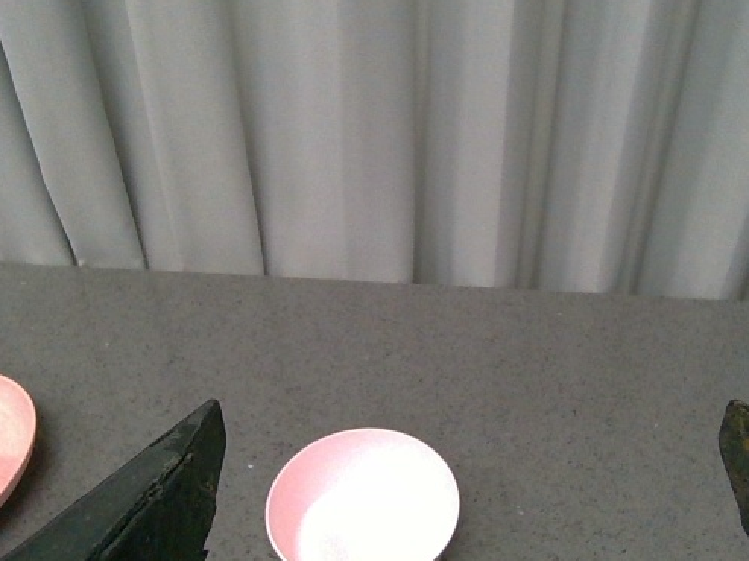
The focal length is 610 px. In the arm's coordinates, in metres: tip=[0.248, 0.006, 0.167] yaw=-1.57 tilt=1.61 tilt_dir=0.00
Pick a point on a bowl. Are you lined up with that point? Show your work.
Bowl: at (360, 519)
Going straight down, the gripper lands: below the image
Error right in the image ≈ -0.048 m
Error up in the image ≈ 0.219 m
Image right, in the arm's axes = (cos(yaw), sin(yaw)) = (cos(-1.57), sin(-1.57)) = (0.001, -1.000)
Image up, in the arm's axes = (-sin(yaw), cos(yaw)) = (1.000, 0.001)
Move = error right * image right + error up * image up = -0.048 * (0.001, -1.000) + 0.219 * (1.000, 0.001) = (0.219, 0.048) m
Goal = tip + move = (0.248, 0.006) + (0.219, 0.048) = (0.467, 0.054) m
Distance to move = sqrt(0.219^2 + 0.048^2) = 0.224 m
Lined up (within 0.02 m)? 0.224 >= 0.02, so no
